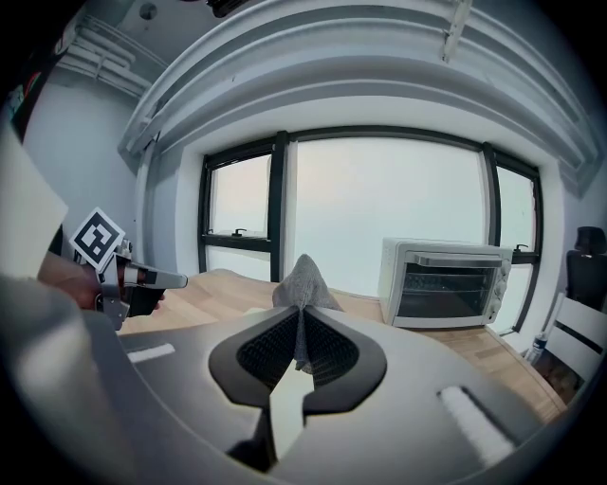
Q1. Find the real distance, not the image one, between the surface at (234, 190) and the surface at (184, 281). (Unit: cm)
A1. 123.4 cm

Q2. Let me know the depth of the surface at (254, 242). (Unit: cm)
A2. 110.6 cm

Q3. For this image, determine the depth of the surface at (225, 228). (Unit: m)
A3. 1.301 m

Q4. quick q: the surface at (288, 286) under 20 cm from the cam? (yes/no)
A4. yes

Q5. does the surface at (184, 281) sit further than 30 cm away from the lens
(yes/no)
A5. no

